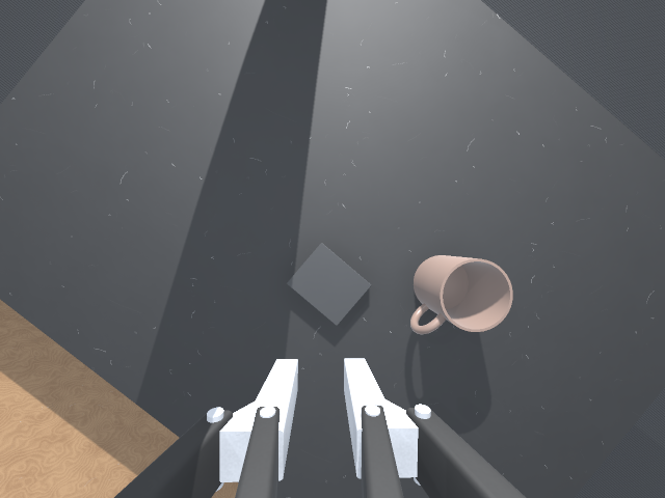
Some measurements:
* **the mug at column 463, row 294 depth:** 37.5 cm.
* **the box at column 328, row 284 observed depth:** 35.3 cm.
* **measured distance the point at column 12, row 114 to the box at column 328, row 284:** 49.7 cm.
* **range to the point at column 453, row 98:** 37.3 cm.
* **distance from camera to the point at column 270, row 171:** 37.0 cm.
